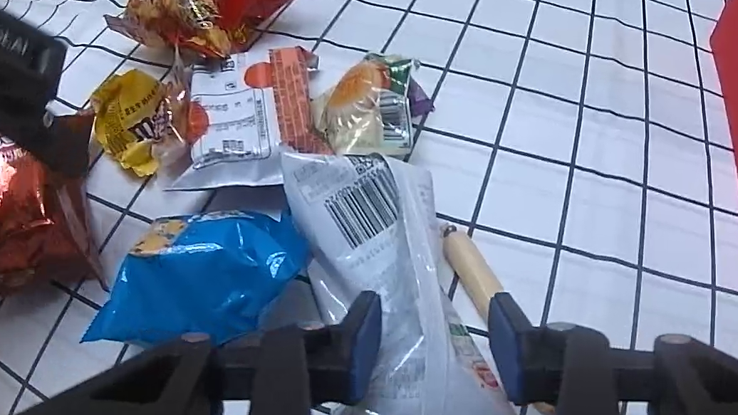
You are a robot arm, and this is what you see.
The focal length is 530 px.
[request] Sweeping across the picture rightward, which of the black grid or the barcode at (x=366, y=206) gets touched first?
[reply] the barcode
[request] If this photo were mirrored left-to-right, would the black grid appear on the right or left of the barcode?
[reply] left
[request] Pulling the blue foil bag at (x=207, y=274) to centre it in the picture: is the leading edge its right or left side?
[reply] right
[request] Which edge of the photo, left or right, is the blue foil bag at (x=207, y=274) nearer to?
[reply] left
